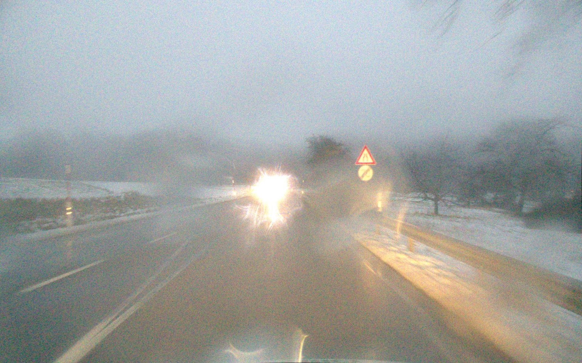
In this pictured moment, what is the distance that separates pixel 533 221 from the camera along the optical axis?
3105 cm

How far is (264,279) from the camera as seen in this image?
7.73 metres

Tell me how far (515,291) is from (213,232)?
10.0 m

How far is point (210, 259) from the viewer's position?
972cm

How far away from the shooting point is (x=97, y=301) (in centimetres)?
641

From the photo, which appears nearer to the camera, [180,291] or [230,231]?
[180,291]

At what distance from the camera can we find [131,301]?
6.36 m

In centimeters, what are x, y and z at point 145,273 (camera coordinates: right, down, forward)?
(-252, 151, 821)

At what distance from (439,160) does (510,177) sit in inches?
416

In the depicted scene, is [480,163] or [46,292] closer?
[46,292]

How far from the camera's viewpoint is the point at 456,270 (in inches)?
321

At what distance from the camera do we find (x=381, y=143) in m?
18.6

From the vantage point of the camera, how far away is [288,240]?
12.8 meters

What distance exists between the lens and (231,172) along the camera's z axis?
6537cm

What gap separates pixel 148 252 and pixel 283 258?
119 inches

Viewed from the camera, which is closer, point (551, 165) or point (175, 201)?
point (175, 201)

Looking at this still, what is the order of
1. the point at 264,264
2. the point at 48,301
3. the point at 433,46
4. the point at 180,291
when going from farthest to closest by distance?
the point at 264,264, the point at 180,291, the point at 48,301, the point at 433,46

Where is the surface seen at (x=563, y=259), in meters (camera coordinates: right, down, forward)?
(5.58, 1.62, 10.22)

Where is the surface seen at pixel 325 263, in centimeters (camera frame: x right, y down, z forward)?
(56, 152, 911)

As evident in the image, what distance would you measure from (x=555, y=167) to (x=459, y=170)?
46.7ft

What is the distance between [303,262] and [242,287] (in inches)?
95.1

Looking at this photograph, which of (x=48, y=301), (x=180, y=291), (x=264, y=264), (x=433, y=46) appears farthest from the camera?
(x=264, y=264)

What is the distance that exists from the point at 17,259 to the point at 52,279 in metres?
2.79
